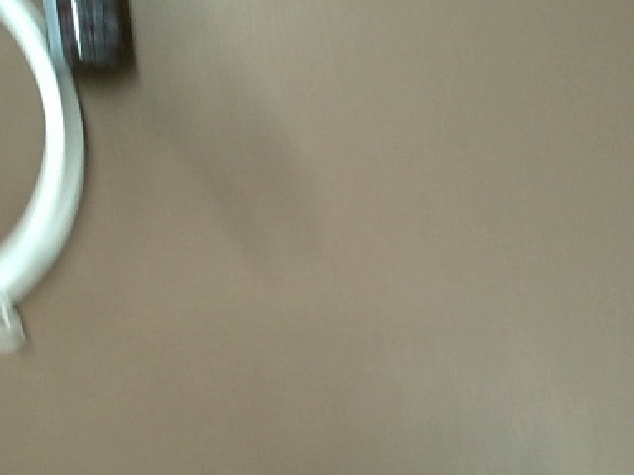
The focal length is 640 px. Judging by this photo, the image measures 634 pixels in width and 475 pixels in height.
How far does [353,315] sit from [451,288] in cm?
4.3

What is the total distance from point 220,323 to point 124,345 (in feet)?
0.149

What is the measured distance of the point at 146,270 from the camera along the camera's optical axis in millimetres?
279

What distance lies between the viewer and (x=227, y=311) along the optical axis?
0.920 ft

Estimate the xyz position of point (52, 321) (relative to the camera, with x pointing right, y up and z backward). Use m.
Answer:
(-0.121, -0.038, -0.280)

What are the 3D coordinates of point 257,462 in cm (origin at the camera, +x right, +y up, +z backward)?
(-2.7, -10.3, -28.6)

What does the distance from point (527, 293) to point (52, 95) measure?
0.697 feet

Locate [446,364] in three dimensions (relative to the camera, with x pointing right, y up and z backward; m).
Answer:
(0.056, -0.056, -0.283)

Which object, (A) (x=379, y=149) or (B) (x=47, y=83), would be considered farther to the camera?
(A) (x=379, y=149)

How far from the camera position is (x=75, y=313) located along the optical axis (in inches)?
11.01

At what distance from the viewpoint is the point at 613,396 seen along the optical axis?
28.5cm

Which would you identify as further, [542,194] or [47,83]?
[542,194]

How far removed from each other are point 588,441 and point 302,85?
19.8 centimetres

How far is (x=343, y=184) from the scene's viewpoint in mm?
277

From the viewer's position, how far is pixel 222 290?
0.280 metres

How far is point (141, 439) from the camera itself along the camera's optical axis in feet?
0.933

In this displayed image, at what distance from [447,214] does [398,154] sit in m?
0.033

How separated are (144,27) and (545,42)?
0.538 ft

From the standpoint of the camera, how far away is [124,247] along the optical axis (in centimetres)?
27.8

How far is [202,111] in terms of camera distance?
0.900ft

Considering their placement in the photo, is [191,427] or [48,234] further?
[191,427]
